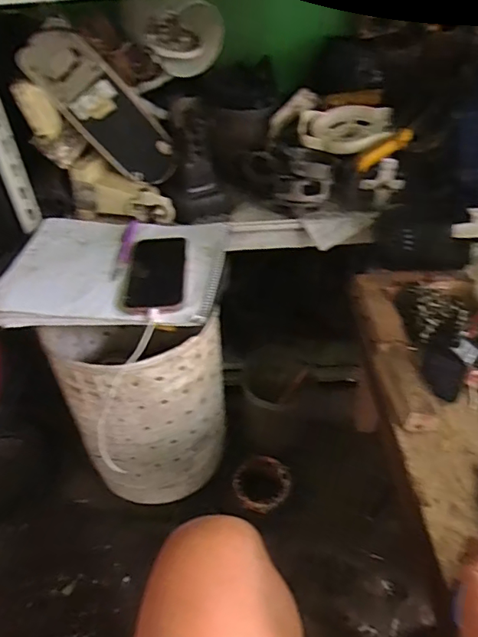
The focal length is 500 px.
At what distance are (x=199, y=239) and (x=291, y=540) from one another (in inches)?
20.49

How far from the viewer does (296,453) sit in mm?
955

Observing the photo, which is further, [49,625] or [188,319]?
[49,625]

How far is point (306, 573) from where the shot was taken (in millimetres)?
808

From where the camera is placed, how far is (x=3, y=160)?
751 mm

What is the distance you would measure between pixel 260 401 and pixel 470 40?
74.3 cm

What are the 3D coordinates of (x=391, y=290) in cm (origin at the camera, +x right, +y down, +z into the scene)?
(23.6, -4.3, 77.8)

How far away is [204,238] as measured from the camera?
0.750 metres

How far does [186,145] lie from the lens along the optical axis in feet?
2.600

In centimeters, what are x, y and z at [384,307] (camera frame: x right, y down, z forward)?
(21.0, -1.6, 72.7)

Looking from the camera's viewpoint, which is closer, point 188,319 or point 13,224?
point 188,319

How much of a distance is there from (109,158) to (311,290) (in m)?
0.506

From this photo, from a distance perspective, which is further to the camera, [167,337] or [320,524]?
[320,524]

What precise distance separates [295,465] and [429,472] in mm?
405

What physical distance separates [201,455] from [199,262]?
33.6cm

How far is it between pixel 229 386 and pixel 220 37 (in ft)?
1.998

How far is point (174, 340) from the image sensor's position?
0.669 m

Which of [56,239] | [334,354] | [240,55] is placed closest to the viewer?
[56,239]

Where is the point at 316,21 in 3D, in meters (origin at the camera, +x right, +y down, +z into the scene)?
(0.144, -0.551, 0.937)

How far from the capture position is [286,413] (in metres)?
0.949

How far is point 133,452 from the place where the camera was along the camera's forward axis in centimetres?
77.7

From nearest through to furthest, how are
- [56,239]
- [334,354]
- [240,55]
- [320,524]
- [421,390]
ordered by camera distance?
[421,390] < [56,239] < [320,524] < [240,55] < [334,354]

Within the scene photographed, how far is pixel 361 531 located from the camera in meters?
0.864
